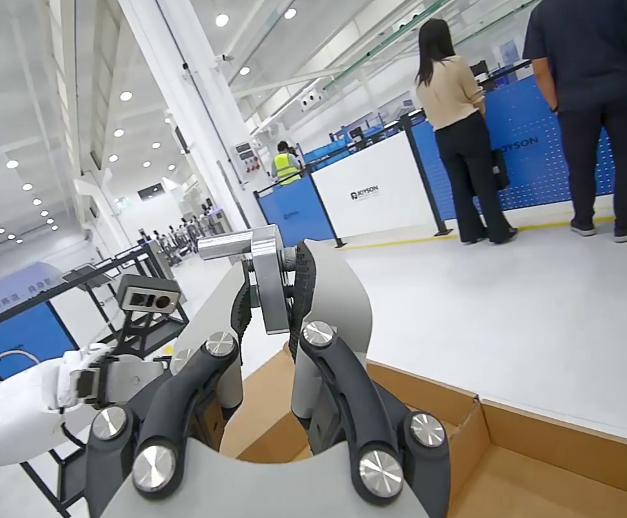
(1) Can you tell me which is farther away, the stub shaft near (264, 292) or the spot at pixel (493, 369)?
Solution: The spot at pixel (493, 369)
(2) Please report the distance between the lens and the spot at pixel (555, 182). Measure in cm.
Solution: Approximately 246.9 cm
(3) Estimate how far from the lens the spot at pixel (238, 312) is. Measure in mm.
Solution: Approximately 106 mm
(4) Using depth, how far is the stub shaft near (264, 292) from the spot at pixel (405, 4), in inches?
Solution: Approximately 256.2 in
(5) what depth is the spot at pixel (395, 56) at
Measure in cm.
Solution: Approximately 535.4 cm
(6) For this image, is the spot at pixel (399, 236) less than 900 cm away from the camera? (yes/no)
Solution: Yes
